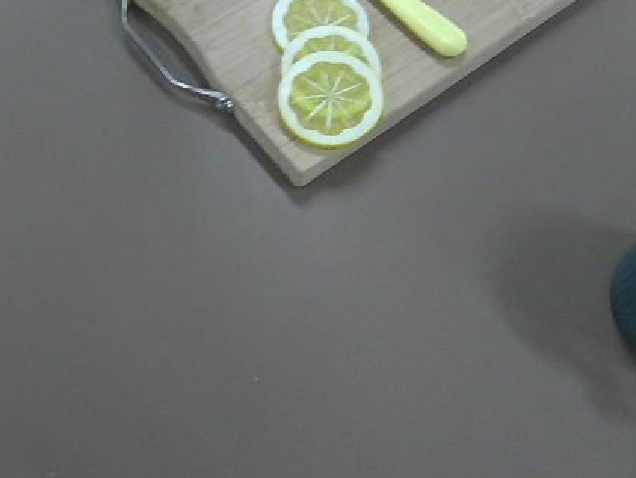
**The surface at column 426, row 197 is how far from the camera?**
~401 mm.

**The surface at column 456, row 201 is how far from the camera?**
~402 mm.

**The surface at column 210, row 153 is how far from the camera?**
~401 mm.

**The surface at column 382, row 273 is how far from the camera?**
~379 mm.

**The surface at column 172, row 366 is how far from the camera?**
~348 mm.

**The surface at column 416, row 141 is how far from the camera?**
~416 mm.

